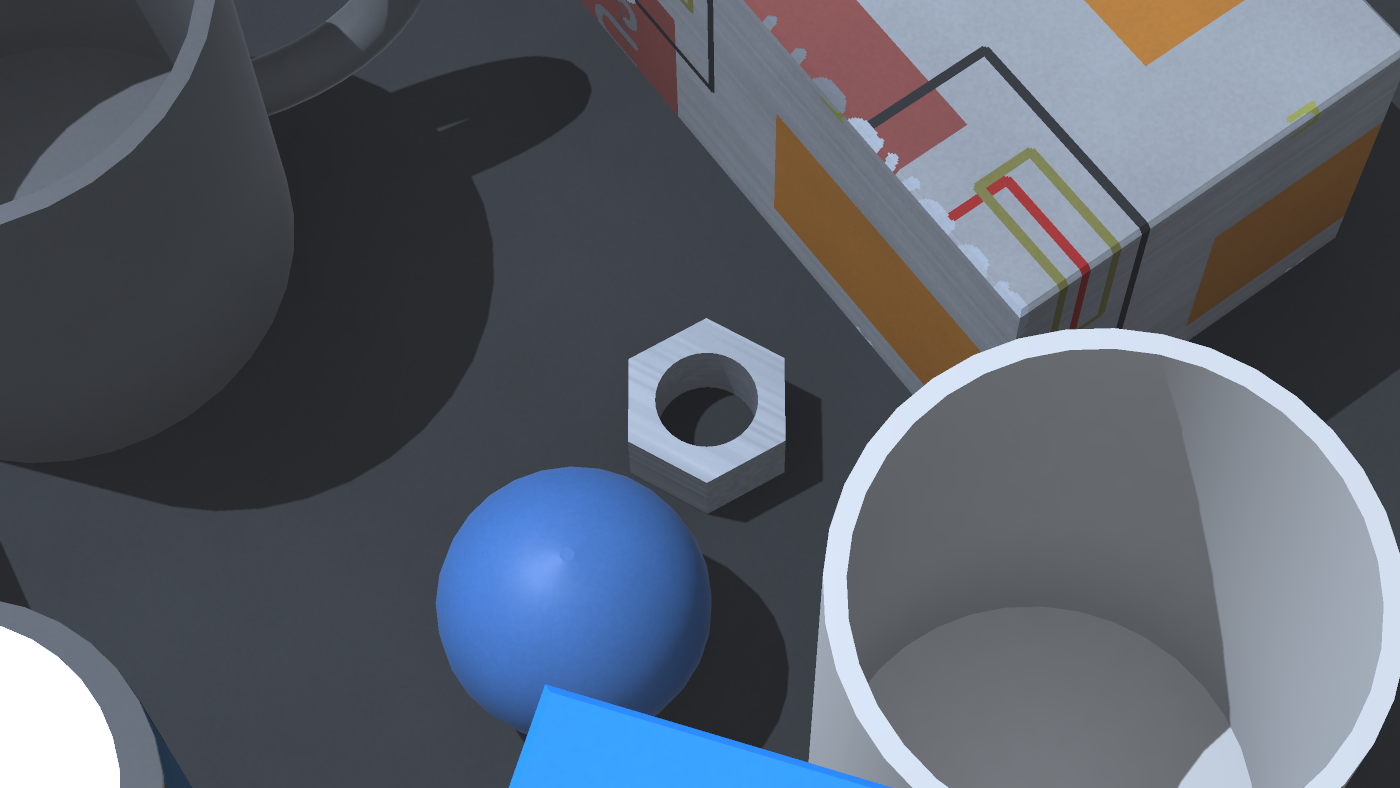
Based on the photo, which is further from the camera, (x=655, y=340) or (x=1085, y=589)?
(x=655, y=340)

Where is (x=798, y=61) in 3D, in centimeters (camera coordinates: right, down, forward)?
(1.5, -5.1, 43.6)

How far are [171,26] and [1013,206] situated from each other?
0.512 feet

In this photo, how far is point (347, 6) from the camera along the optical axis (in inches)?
19.02

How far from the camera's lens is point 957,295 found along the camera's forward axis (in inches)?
17.13

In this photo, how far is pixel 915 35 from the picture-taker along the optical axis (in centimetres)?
43.7

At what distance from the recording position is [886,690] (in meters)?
0.46

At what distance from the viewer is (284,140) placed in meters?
0.50

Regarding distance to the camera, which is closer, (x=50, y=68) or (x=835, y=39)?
(x=835, y=39)

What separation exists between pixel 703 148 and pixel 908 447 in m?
0.14

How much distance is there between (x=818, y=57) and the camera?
17.16 inches

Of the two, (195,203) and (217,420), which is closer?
(195,203)

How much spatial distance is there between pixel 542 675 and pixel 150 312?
8.6 centimetres

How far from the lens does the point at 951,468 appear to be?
1.303ft

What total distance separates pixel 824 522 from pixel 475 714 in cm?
6.6

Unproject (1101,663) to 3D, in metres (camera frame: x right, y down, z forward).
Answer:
(0.064, 0.043, 0.458)

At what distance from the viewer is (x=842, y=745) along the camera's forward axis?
37.2 centimetres
